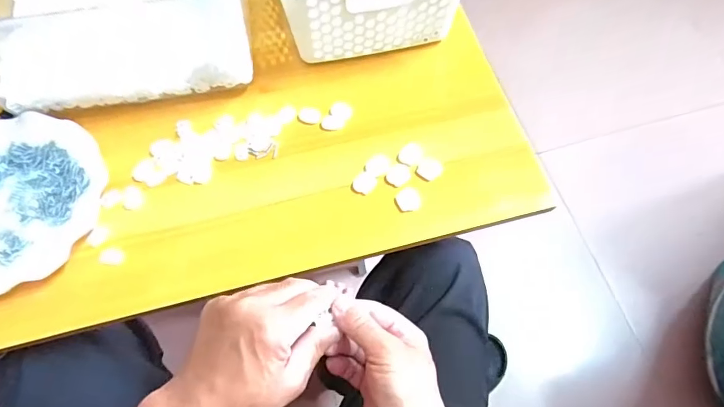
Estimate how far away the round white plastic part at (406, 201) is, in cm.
42.6
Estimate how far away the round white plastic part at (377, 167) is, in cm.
43.8
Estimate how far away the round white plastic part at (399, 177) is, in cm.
43.5
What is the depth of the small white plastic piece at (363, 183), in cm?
42.7
